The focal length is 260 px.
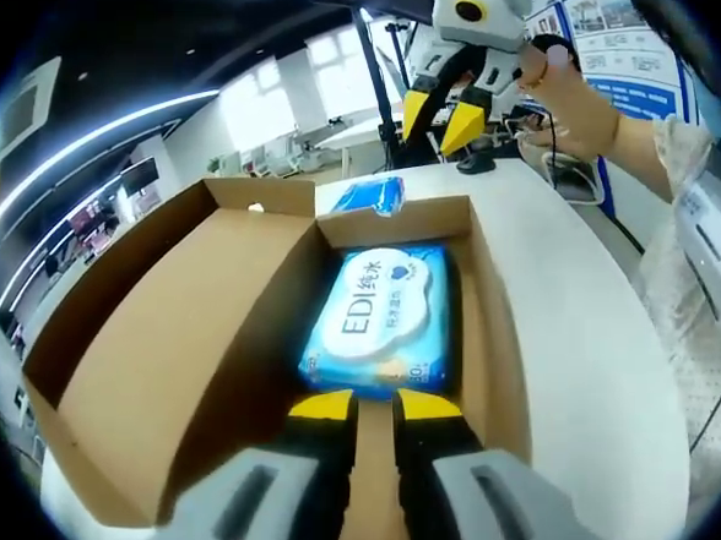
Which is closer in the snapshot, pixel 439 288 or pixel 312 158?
pixel 439 288

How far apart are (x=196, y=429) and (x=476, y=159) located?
625 millimetres

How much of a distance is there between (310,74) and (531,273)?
470.8cm

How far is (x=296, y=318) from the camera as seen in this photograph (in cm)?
20.9

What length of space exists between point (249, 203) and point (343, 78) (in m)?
4.39

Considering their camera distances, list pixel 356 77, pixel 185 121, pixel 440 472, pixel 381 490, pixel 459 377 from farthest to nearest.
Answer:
pixel 185 121
pixel 356 77
pixel 459 377
pixel 381 490
pixel 440 472

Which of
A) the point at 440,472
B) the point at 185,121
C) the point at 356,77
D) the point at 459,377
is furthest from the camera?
the point at 185,121

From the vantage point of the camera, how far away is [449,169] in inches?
21.75

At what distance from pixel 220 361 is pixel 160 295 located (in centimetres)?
9.5

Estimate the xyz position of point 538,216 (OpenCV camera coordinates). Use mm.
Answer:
(260, -82, 307)

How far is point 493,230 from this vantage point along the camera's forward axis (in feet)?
1.02

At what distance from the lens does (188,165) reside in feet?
14.91

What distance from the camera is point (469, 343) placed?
0.632ft

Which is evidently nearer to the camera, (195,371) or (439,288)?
(195,371)

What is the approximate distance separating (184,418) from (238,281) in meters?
0.11

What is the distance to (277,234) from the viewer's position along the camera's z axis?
0.24 meters

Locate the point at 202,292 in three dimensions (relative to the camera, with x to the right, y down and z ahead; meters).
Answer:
(-0.123, 0.016, 0.174)

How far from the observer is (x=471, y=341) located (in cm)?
19.4

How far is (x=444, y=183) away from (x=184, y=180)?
20.860 ft

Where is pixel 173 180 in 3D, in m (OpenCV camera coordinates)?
(-4.309, -2.093, 4.516)

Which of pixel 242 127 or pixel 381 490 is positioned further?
pixel 242 127

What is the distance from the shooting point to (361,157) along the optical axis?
2.47 m

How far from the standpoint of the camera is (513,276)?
0.24m
